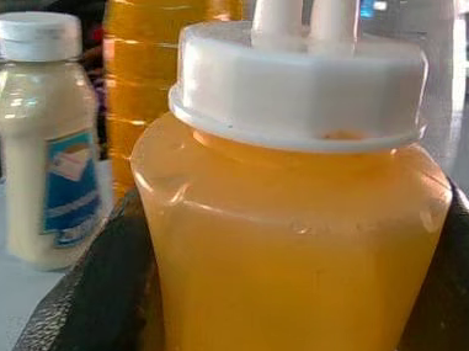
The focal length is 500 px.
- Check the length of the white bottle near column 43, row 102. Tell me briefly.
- Approximately 136mm.
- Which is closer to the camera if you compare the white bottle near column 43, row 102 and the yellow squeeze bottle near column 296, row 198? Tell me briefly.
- The yellow squeeze bottle is closer to the camera.
